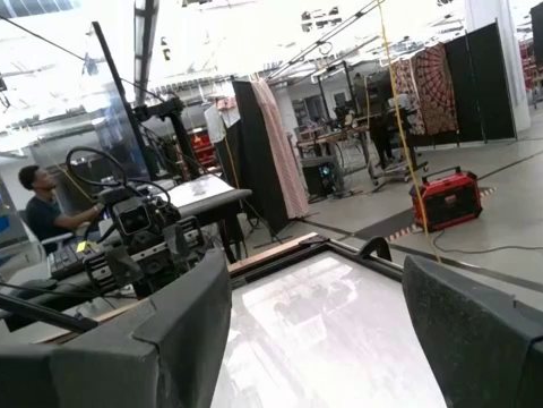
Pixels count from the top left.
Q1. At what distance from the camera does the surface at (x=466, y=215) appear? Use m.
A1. around 2.83 metres

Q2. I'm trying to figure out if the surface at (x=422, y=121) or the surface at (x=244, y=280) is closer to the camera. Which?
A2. the surface at (x=244, y=280)

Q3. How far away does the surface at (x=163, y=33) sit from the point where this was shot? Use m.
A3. around 4.49 metres

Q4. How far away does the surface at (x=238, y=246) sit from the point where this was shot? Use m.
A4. around 1.68 metres

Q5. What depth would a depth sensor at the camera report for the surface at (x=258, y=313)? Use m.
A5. around 0.64 metres

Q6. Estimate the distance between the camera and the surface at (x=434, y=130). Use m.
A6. around 5.32 metres

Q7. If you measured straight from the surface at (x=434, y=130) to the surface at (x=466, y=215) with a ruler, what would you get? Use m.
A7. around 2.89 metres

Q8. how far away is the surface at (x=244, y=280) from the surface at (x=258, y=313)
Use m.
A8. around 0.15 metres

